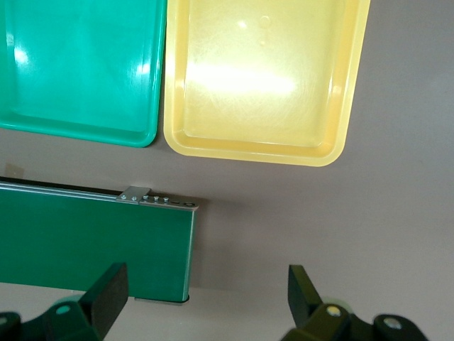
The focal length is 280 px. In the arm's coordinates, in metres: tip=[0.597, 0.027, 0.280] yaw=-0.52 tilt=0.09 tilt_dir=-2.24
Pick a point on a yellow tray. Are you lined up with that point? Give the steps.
Yellow tray: pixel (260, 71)
Where the gripper would land: (222, 173)
Gap right in the image ~ 0.058 m
Gap up in the image ~ 0.154 m
Image right, in the arm's axes = (cos(yaw), sin(yaw)) = (cos(-0.52), sin(-0.52)) = (0.868, -0.497)
Image up, in the arm's axes = (-sin(yaw), cos(yaw)) = (0.497, 0.868)
Move = gap right * image right + gap up * image up = 0.058 * (0.868, -0.497) + 0.154 * (0.497, 0.868) = (0.127, 0.105) m
New position = tip + move = (0.597, 0.027) + (0.127, 0.105) = (0.724, 0.132) m
Distance to move = sqrt(0.127**2 + 0.105**2) = 0.165 m
Lined up (within 0.02 m)? 0.165 >= 0.02, so no
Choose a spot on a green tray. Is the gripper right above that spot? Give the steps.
Green tray: pixel (81, 62)
Where the gripper would land: (222, 173)
Gap right in the image ~ -0.207 m
Gap up in the image ~ 0.170 m
Image right, in the arm's axes = (cos(yaw), sin(yaw)) = (cos(-0.52), sin(-0.52)) = (0.868, -0.497)
Image up, in the arm's axes = (-sin(yaw), cos(yaw)) = (0.497, 0.868)
Move = gap right * image right + gap up * image up = -0.207 * (0.868, -0.497) + 0.170 * (0.497, 0.868) = (-0.095, 0.250) m
New position = tip + move = (0.597, 0.027) + (-0.095, 0.250) = (0.502, 0.277) m
Distance to move = sqrt((-0.095)**2 + 0.250**2) = 0.267 m
Lined up (within 0.02 m)? 0.267 >= 0.02, so no
